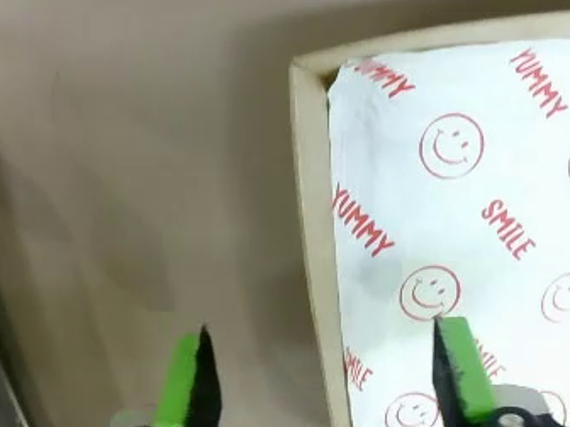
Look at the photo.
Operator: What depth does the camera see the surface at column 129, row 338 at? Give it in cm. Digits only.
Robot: 18.0
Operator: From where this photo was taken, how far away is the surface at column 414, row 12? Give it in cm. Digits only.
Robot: 15.1
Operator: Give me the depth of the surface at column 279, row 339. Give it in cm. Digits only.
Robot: 18.3
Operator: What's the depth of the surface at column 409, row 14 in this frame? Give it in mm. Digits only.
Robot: 151
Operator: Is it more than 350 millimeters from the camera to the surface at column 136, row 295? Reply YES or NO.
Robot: NO.
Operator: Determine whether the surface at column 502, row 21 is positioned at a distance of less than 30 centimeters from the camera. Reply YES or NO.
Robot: YES.
